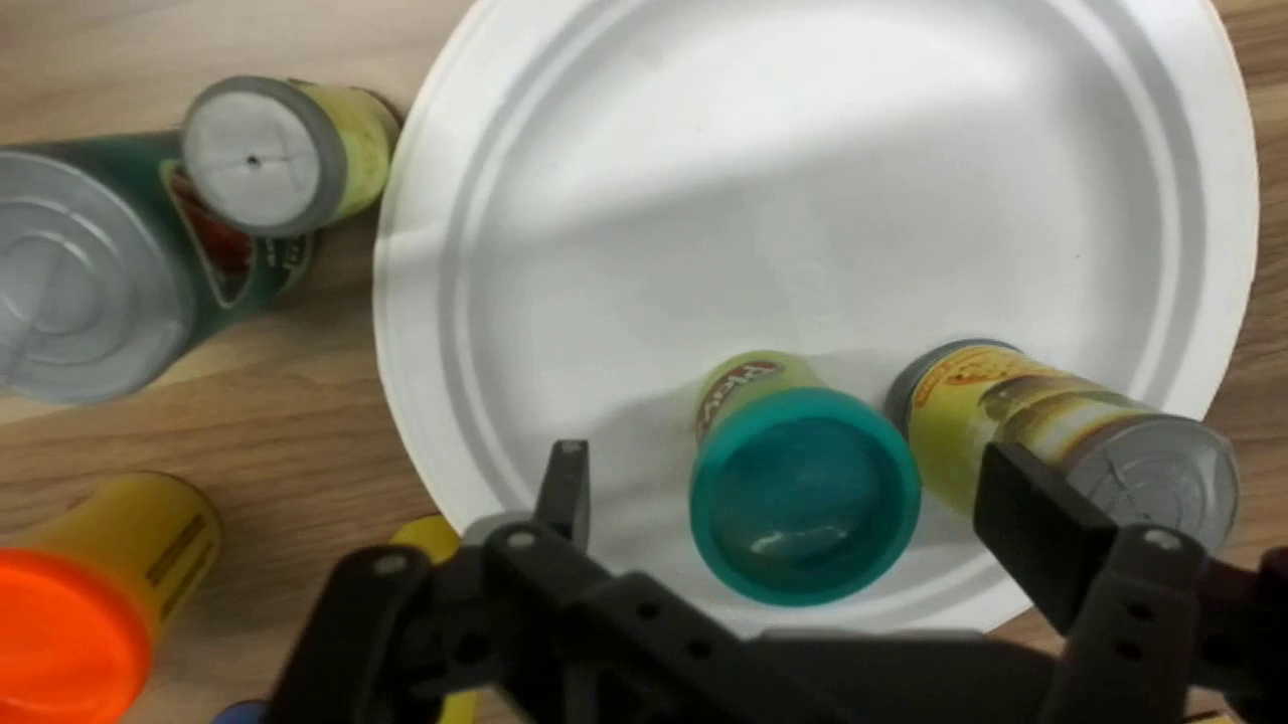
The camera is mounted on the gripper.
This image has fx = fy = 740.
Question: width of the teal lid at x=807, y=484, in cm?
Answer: about 4.9cm

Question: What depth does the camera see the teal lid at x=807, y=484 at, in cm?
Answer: about 16.0cm

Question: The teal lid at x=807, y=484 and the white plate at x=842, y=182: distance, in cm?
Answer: about 7.9cm

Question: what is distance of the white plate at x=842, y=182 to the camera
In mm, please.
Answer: about 188mm

